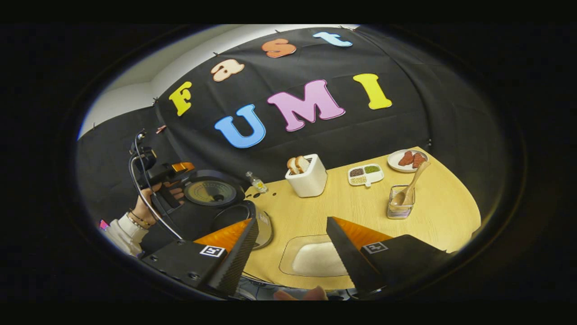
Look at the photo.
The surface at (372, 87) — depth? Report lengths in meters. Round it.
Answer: 0.60 m
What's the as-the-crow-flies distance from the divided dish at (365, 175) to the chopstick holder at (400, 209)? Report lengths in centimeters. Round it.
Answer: 31 cm
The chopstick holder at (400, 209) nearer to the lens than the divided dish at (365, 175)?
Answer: yes
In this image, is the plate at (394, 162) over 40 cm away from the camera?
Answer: yes
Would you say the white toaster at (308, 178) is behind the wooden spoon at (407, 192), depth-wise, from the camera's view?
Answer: yes
